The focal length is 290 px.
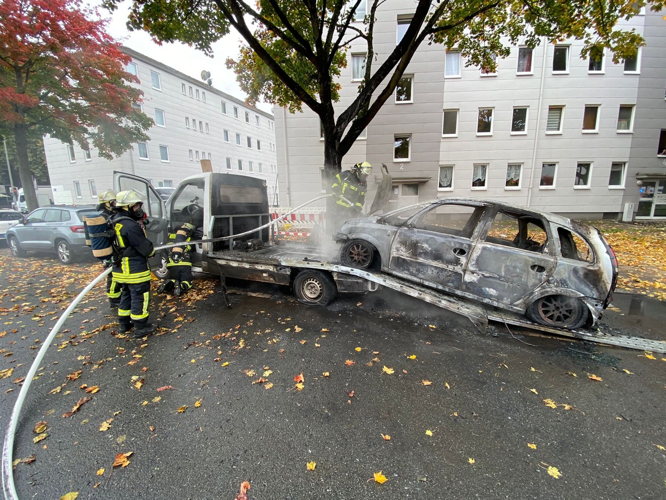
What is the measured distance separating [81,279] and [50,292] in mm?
880

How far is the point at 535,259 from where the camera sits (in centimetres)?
381

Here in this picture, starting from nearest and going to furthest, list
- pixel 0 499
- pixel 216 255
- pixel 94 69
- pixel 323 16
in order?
pixel 0 499, pixel 216 255, pixel 323 16, pixel 94 69

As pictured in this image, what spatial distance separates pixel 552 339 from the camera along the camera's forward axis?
391 cm

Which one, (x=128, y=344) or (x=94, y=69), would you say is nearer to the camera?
(x=128, y=344)

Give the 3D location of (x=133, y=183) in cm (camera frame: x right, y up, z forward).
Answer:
(-384, 127, 565)

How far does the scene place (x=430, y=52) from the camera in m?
15.4

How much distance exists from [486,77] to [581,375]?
17112mm

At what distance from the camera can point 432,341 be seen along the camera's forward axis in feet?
12.7

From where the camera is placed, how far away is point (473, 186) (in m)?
16.6

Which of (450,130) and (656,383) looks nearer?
(656,383)

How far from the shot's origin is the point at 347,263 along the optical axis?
16.4ft

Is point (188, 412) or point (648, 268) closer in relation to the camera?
point (188, 412)

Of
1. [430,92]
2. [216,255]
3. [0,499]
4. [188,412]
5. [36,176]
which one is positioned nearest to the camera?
[0,499]

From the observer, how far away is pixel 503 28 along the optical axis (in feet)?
26.6

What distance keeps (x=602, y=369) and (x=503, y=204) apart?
87.4 inches

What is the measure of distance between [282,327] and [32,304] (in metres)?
4.83

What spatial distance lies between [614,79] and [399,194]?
41.6 feet

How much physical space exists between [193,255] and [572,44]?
68.6 feet

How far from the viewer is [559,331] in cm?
381

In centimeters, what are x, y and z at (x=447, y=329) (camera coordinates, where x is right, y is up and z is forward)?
(166, -115, 423)

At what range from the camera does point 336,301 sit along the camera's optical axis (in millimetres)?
5314

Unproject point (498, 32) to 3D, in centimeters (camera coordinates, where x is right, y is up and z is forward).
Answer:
(466, 611, 818)
